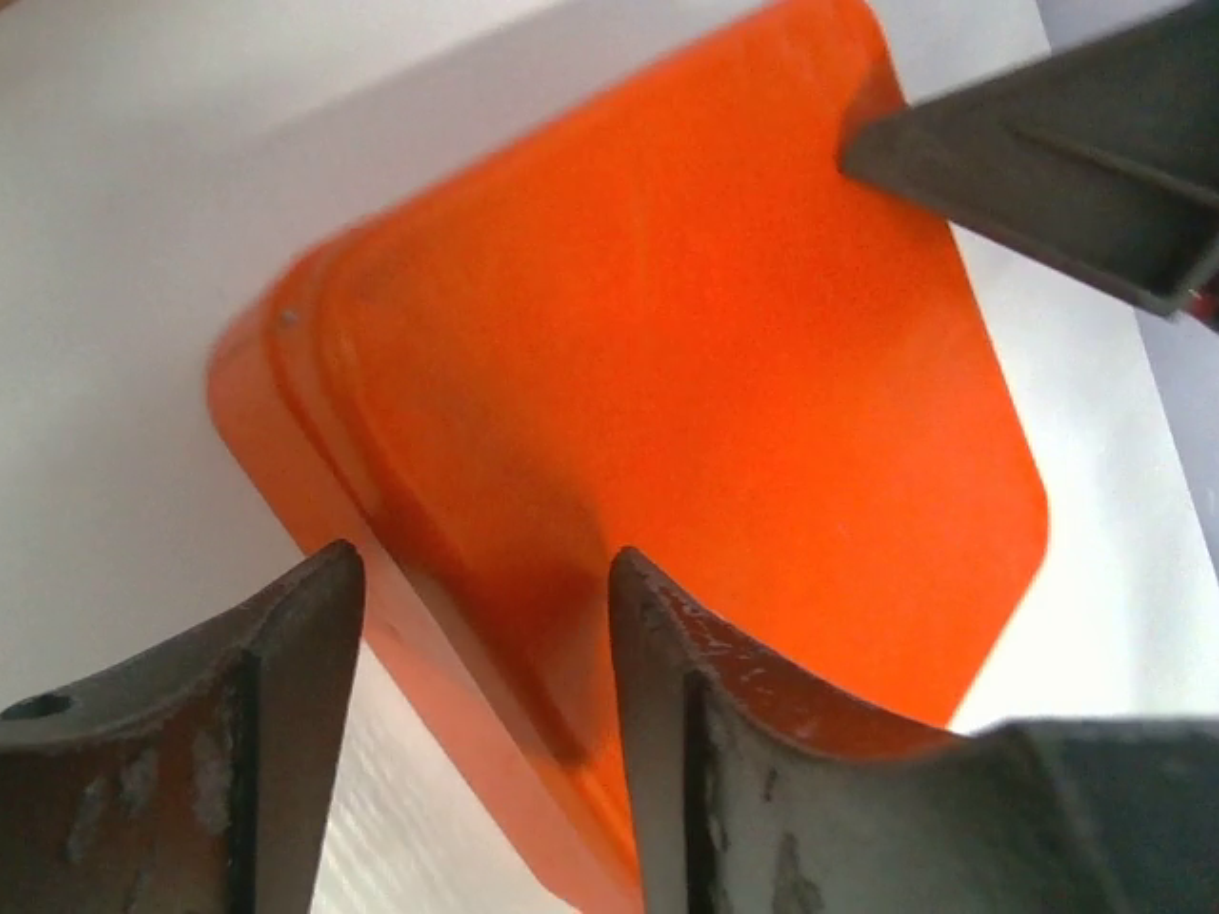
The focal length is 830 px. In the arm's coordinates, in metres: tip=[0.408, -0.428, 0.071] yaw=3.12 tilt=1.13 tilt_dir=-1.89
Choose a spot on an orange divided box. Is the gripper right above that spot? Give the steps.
Orange divided box: at (639, 347)
Spot straight below the gripper: (482, 558)
Gap right in the image ~ 0.025 m
Gap up in the image ~ 0.040 m
Image right, in the arm's axes = (cos(yaw), sin(yaw)) = (cos(3.12), sin(3.12)) = (-1.000, 0.022)
Image up, in the arm's axes = (-sin(yaw), cos(yaw)) = (-0.022, -1.000)
Move = gap right * image right + gap up * image up = 0.025 * (-1.000, 0.022) + 0.040 * (-0.022, -1.000) = (-0.026, -0.039) m
Goal = tip + move = (0.408, -0.428) + (-0.026, -0.039) = (0.382, -0.467) m
Distance to move = sqrt((-0.026)**2 + (-0.039)**2) = 0.047 m
Lined up (within 0.02 m)? 0.047 >= 0.02, so no
